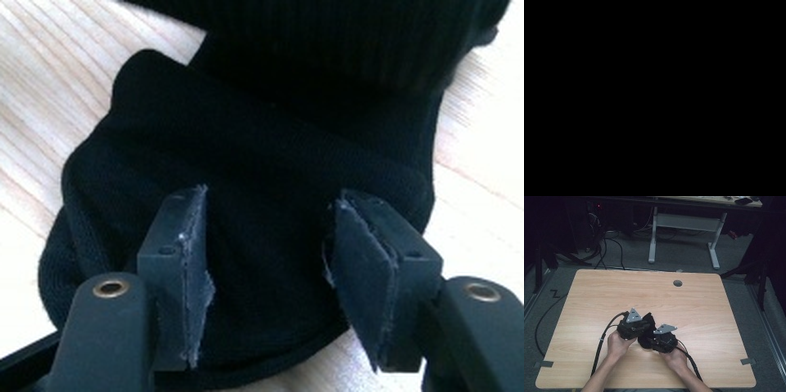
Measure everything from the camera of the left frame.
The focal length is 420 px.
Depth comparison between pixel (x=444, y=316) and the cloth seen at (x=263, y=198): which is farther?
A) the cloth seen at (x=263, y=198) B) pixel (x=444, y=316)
A) the cloth seen at (x=263, y=198)
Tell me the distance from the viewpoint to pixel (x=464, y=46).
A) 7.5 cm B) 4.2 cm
A) 7.5 cm
